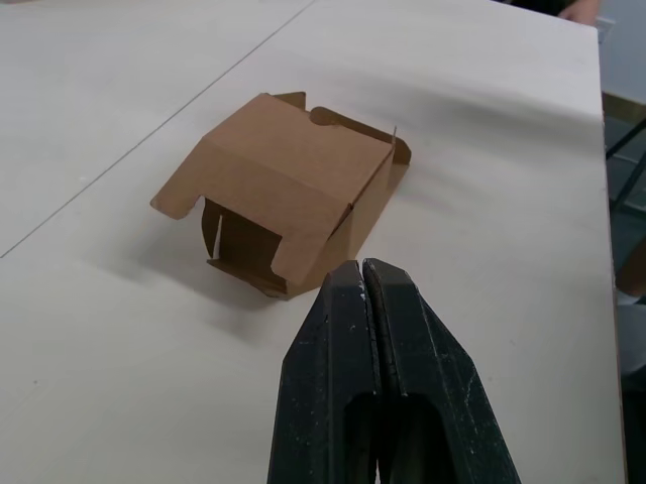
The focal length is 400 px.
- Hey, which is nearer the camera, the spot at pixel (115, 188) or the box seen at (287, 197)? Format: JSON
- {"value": "box seen at (287, 197)"}
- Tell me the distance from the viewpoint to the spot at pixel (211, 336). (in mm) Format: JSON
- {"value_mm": 245}
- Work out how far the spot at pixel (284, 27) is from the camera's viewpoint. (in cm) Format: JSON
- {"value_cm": 53.5}
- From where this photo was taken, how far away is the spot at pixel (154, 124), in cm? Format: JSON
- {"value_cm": 36.4}
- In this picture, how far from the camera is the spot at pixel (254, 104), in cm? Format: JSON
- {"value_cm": 28.8}
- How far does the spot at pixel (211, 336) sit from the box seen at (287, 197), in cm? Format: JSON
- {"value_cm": 9.8}
